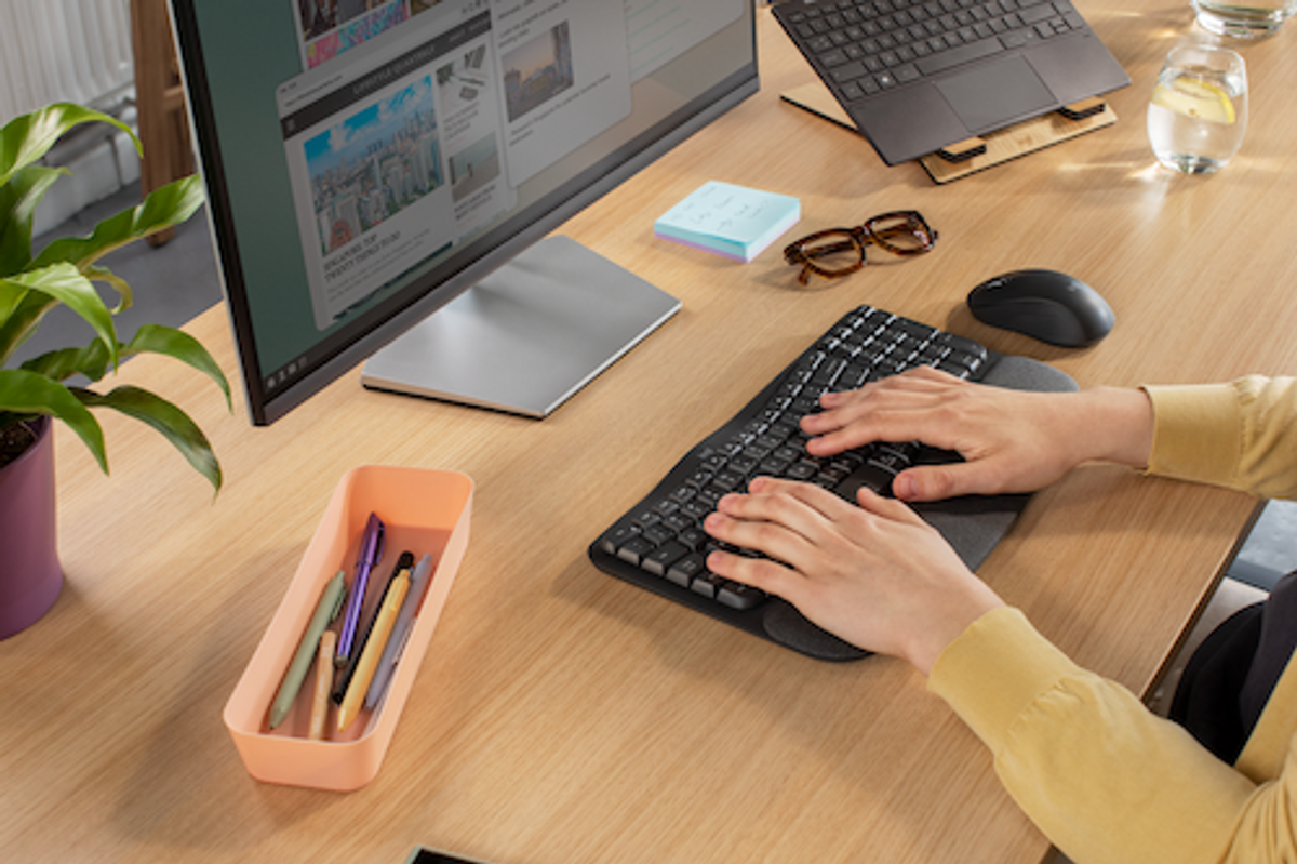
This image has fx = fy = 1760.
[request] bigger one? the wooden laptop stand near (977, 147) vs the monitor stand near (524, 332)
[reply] Larger one: the wooden laptop stand.
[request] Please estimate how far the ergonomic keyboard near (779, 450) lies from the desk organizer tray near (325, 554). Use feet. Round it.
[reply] About 1ft, straight-line.
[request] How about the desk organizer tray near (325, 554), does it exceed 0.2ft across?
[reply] Yes.
